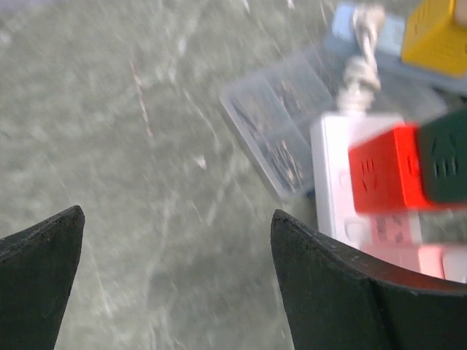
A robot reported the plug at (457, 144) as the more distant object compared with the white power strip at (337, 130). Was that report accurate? No.
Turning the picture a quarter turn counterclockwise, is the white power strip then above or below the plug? Below.
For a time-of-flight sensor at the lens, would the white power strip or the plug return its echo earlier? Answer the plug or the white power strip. The plug.
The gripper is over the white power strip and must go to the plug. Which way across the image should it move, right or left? Right.
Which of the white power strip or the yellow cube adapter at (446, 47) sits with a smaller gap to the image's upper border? The yellow cube adapter.
